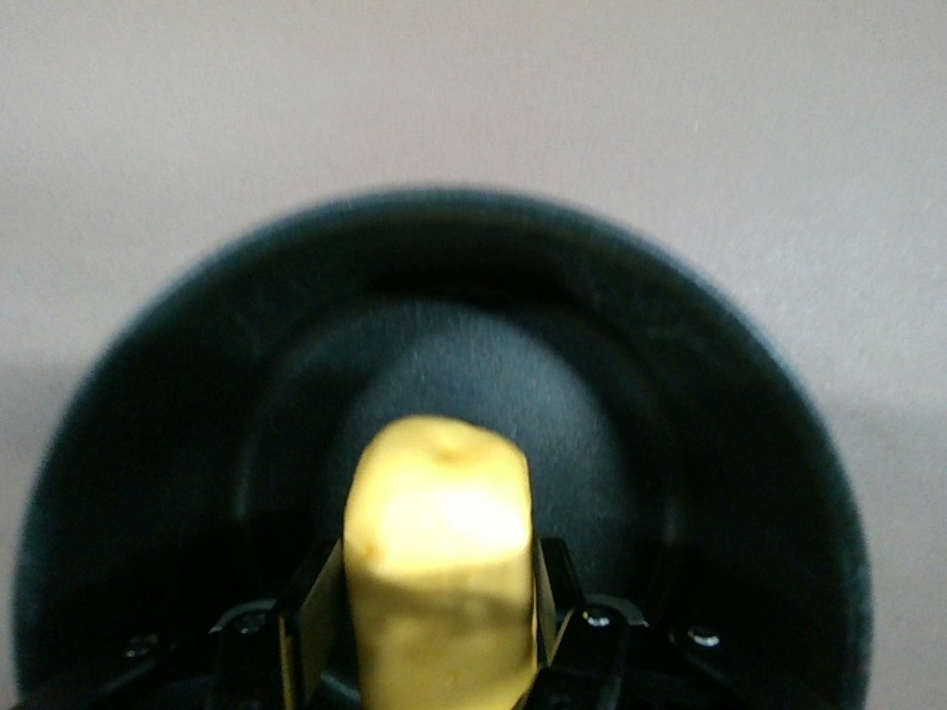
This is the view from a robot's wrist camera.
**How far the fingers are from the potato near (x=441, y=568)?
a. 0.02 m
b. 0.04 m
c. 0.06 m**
a.

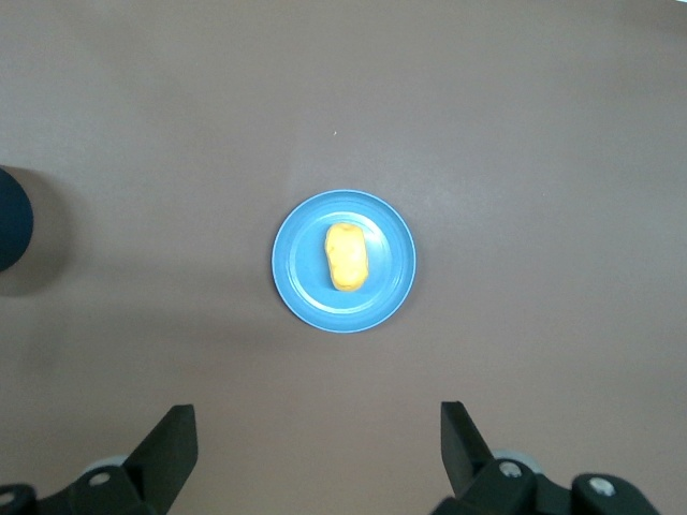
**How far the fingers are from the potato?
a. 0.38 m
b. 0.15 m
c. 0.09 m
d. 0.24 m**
a.

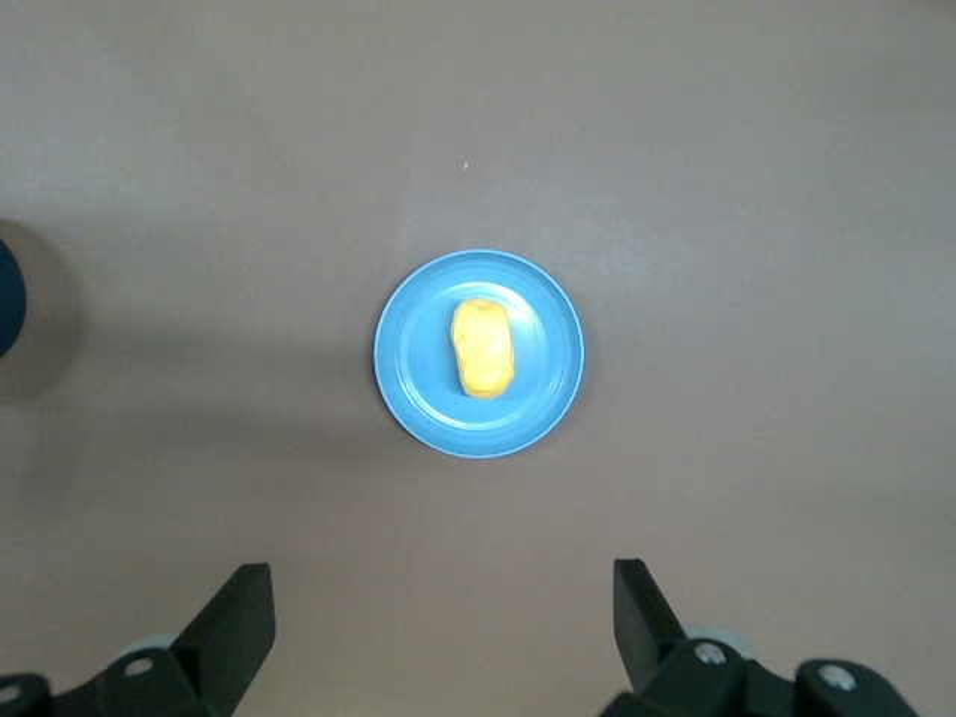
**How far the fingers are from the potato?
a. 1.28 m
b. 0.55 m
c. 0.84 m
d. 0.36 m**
d.

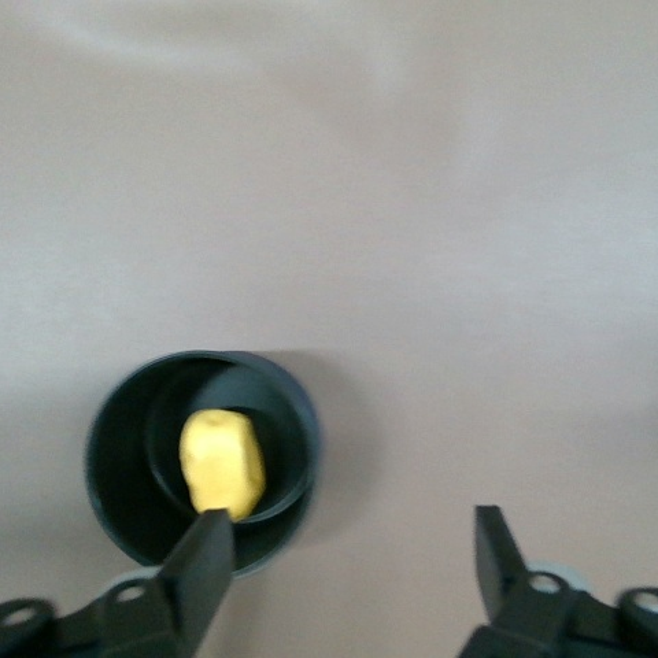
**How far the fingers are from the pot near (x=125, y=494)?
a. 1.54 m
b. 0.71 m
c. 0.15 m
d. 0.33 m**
d.

